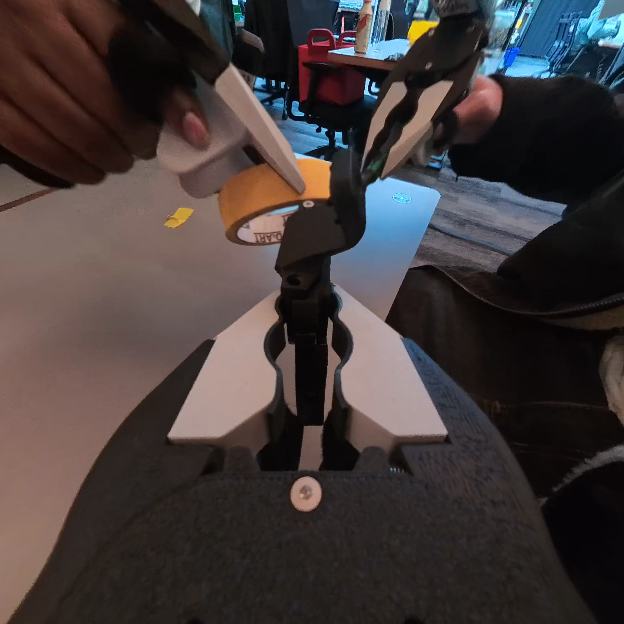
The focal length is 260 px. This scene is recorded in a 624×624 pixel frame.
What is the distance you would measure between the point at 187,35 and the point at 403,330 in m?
0.309

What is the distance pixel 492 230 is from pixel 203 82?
207.9 cm

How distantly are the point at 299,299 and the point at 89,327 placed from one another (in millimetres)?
281

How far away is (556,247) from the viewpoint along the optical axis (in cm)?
28.7

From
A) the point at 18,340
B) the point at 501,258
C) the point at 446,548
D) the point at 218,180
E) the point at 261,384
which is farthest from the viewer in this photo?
the point at 501,258

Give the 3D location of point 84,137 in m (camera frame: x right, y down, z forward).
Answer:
(-0.118, -0.090, 0.136)

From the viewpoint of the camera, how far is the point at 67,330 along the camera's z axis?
0.272 metres

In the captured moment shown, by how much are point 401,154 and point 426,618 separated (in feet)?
1.035

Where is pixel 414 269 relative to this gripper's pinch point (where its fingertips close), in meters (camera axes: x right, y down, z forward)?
(0.155, -0.050, 0.243)

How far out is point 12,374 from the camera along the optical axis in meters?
0.238

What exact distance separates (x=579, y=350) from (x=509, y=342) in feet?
0.175

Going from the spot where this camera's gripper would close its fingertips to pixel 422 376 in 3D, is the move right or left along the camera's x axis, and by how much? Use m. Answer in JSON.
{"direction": "right", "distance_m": 0.034}

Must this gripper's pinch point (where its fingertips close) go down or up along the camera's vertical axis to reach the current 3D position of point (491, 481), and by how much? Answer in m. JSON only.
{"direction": "down", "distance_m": 0.050}

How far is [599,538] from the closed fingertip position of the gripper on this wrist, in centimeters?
23.4

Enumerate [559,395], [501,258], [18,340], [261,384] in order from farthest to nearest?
[501,258]
[18,340]
[559,395]
[261,384]

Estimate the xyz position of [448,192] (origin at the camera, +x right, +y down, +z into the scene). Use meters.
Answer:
(1.079, -0.943, 2.061)

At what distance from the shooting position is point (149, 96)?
13.2 cm

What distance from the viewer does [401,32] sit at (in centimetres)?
230.3

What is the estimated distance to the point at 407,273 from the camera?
0.389 metres

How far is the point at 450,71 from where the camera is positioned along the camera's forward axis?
251mm

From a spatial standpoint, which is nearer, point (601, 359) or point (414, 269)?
point (601, 359)

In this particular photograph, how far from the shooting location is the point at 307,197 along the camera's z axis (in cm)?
15.3

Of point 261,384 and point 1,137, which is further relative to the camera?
point 1,137

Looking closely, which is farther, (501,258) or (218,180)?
(501,258)

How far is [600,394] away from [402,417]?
26.4cm

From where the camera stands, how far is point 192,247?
0.371 meters

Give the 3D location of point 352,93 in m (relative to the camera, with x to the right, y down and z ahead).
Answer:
(0.251, -1.365, 1.636)
